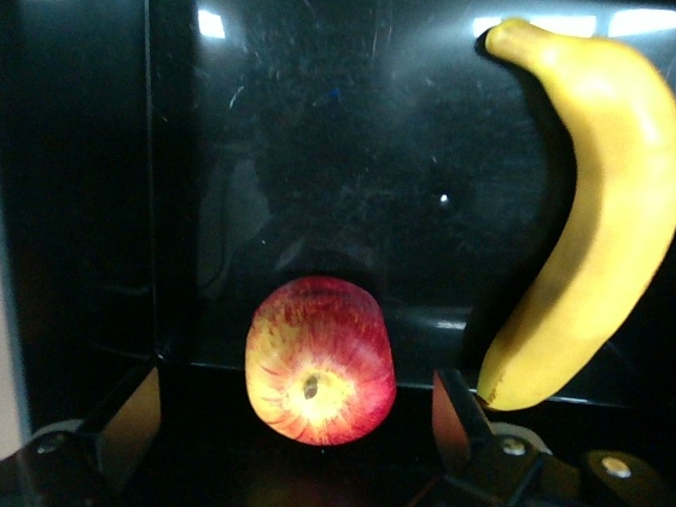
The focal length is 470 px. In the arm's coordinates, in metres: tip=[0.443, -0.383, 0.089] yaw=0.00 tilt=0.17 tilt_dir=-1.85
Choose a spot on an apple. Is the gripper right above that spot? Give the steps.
Apple: at (319, 360)
Going straight down, the gripper lands at: (304, 354)
Error right in the image ≈ 0.006 m
Error up in the image ≈ -0.003 m
Image right, in the arm's axes = (cos(yaw), sin(yaw)) = (cos(0.00), sin(0.00)) = (1.000, 0.000)
Image up, in the arm's axes = (-sin(yaw), cos(yaw)) = (0.000, 1.000)
Move = error right * image right + error up * image up = 0.006 * (1.000, 0.000) + (-0.003) * (0.000, 1.000) = (0.006, -0.003) m
Target = tip + move = (0.443, -0.383) + (0.006, -0.003) = (0.449, -0.386) m
Distance to move = sqrt(0.006^2 + (-0.003)^2) = 0.007 m
Lined up (within 0.02 m)? 0.007 < 0.02, so yes
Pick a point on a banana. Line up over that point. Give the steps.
Banana: at (594, 231)
Going straight down, the gripper lands at: (304, 354)
Error right in the image ≈ 0.126 m
Error up in the image ≈ 0.044 m
Image right, in the arm's axes = (cos(yaw), sin(yaw)) = (cos(0.00), sin(0.00)) = (1.000, 0.000)
Image up, in the arm's axes = (-sin(yaw), cos(yaw)) = (0.000, 1.000)
Move = error right * image right + error up * image up = 0.126 * (1.000, 0.000) + 0.044 * (0.000, 1.000) = (0.126, 0.044) m
Target = tip + move = (0.443, -0.383) + (0.126, 0.044) = (0.569, -0.339) m
Distance to move = sqrt(0.126^2 + 0.044^2) = 0.133 m
Lined up before moving (within 0.02 m)? 0.133 >= 0.02, so no
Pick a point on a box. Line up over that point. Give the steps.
Box: at (334, 145)
Going straight down, the gripper lands at: (304, 354)
Error right in the image ≈ 0.012 m
Error up in the image ≈ 0.079 m
Image right, in the arm's axes = (cos(yaw), sin(yaw)) = (cos(0.00), sin(0.00)) = (1.000, 0.000)
Image up, in the arm's axes = (-sin(yaw), cos(yaw)) = (0.000, 1.000)
Move = error right * image right + error up * image up = 0.012 * (1.000, 0.000) + 0.079 * (0.000, 1.000) = (0.012, 0.079) m
Target = tip + move = (0.443, -0.383) + (0.012, 0.079) = (0.455, -0.304) m
Distance to move = sqrt(0.012^2 + 0.079^2) = 0.080 m
Lined up before moving (within 0.02 m)? 0.080 >= 0.02, so no
